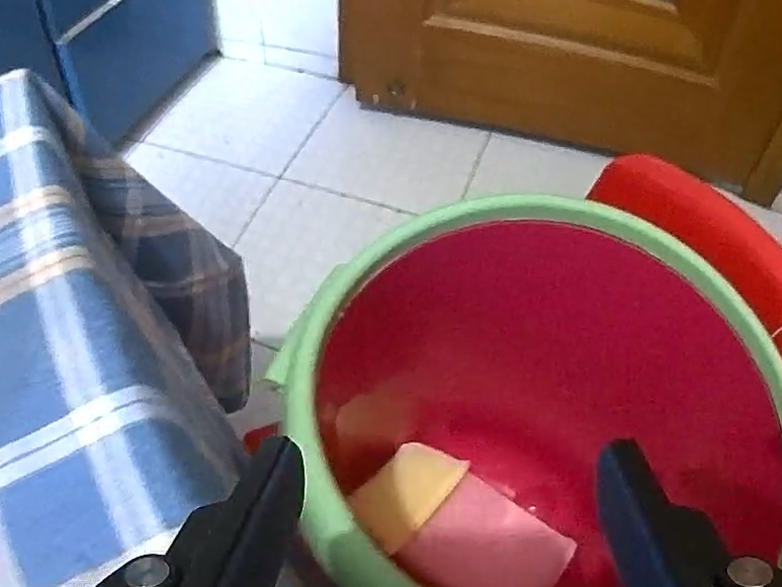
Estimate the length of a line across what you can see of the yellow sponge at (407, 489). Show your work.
Actual size ≈ 4.8 cm
Opposite edges: (385, 466), (432, 514)
Size in pixels = sqrt((432 - 385)^2 + (514 - 466)^2) = 67 px
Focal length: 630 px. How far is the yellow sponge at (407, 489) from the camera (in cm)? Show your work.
Depth = focal length * actual size / size in pixels = 630 * 4.8 / 67 = 45.1 cm
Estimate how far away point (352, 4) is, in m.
0.934
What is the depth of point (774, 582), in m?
0.070
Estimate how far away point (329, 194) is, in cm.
97.7
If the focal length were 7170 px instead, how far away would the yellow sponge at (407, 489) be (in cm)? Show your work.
Depth = focal length * actual size / size in pixels = 7170 * 4.8 / 67 = 513.7 cm
